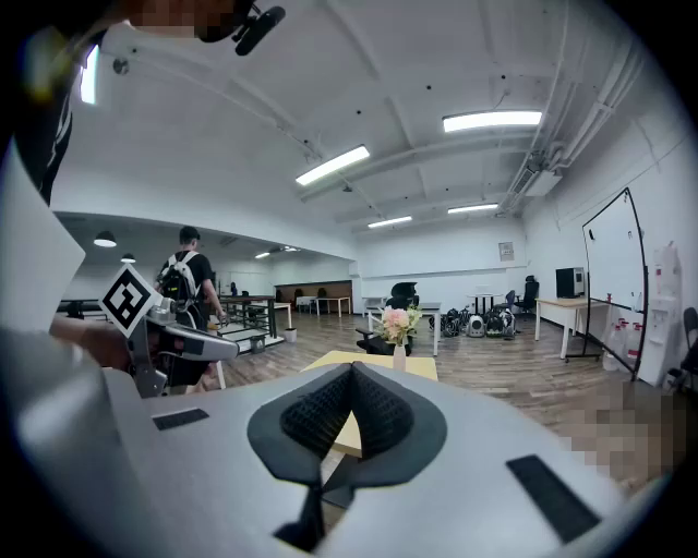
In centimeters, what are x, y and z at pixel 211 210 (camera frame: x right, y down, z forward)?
(-231.7, -115.8, 207.9)

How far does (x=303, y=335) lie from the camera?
3.772m

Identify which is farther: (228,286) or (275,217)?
(228,286)

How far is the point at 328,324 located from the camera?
4.840 m

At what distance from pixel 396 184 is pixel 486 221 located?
3.368 meters

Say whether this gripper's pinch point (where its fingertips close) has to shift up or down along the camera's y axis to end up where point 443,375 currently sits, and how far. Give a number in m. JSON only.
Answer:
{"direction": "down", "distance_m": 1.121}

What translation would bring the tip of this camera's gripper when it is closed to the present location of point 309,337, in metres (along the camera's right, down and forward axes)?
(-1.010, 1.217, 3.514)

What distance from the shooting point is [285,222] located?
345.8 cm

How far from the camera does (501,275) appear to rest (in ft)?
13.421

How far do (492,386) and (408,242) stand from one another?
4.855m

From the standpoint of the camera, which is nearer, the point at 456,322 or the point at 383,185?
the point at 456,322

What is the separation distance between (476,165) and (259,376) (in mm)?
5549

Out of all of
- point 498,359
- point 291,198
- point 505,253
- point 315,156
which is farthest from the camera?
point 505,253

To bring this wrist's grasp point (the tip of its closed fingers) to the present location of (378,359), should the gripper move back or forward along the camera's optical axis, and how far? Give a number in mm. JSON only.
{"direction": "forward", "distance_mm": 753}

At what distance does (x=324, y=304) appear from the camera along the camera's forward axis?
257.18 inches

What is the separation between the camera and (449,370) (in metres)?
1.862

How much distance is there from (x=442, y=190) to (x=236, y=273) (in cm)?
721.9

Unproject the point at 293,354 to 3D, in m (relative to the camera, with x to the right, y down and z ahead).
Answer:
(-1.033, 1.263, 2.645)

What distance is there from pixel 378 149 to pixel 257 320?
4.339m

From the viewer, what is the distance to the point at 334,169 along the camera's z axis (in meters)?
2.145

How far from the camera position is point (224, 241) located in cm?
492.5

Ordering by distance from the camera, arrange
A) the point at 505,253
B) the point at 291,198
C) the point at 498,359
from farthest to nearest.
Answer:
the point at 505,253
the point at 291,198
the point at 498,359

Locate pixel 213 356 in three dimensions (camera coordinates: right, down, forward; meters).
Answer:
(-0.179, 0.096, 0.163)

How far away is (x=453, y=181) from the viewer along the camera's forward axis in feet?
11.067

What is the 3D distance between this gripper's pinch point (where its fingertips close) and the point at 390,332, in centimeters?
56.5

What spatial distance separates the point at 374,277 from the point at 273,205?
3988 millimetres

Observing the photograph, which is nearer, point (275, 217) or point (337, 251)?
point (275, 217)
